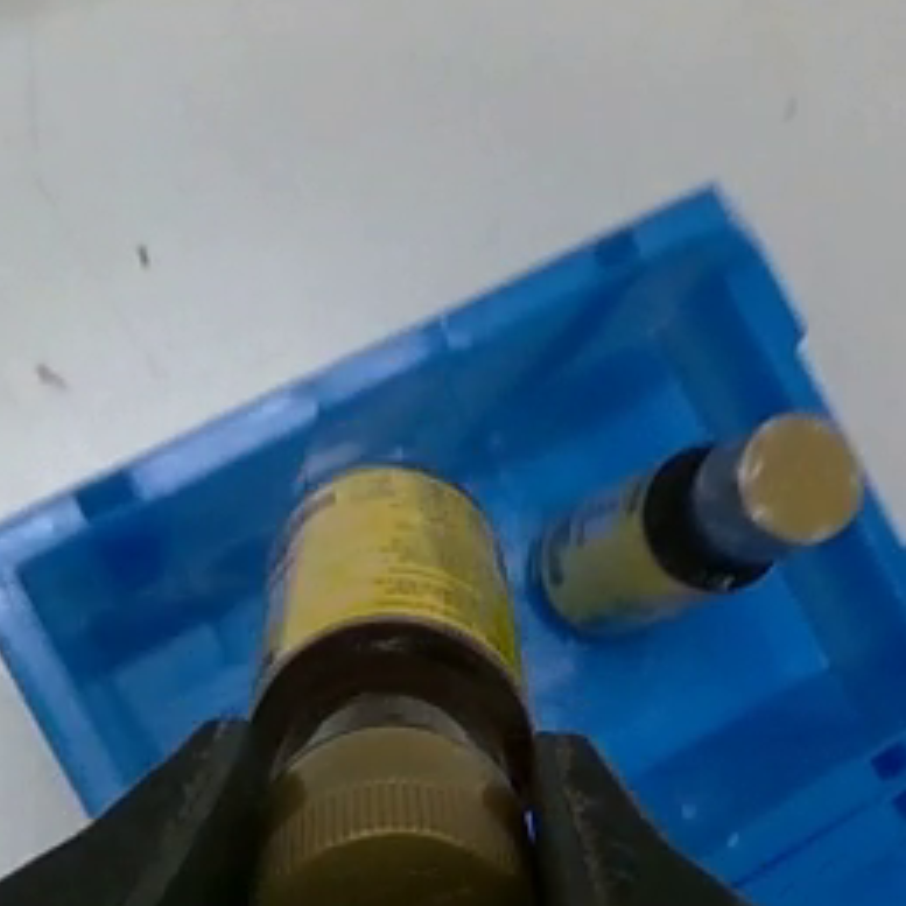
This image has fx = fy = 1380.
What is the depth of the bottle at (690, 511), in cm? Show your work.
Real span ≈ 3.3 cm
Endpoints: (665, 464), (730, 588)
Span in pixels = √((730 - 665)² + (588 - 464)²) = 140 px
Depth = focal length · real span / span in pixels = 1380 · 3.3 / 140 = 32.5 cm
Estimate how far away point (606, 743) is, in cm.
43.2
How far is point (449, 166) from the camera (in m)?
0.446
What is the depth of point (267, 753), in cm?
14.2
